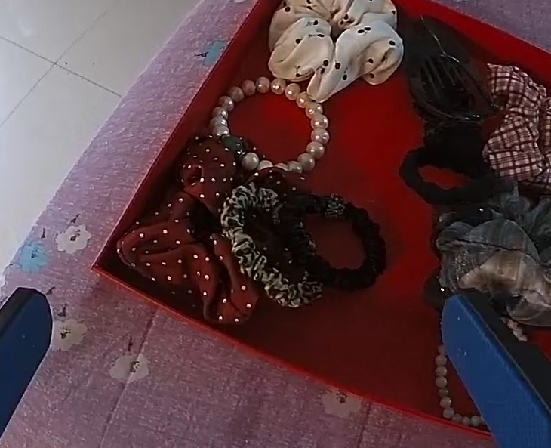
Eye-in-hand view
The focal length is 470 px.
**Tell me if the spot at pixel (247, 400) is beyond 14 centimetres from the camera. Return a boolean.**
True

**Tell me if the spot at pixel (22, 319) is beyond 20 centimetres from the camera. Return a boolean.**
False

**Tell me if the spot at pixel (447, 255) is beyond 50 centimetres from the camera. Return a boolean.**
False

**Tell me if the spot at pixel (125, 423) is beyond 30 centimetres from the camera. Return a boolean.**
False

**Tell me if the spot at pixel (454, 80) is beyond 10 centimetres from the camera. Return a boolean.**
True

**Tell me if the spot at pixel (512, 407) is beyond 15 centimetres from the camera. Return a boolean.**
False

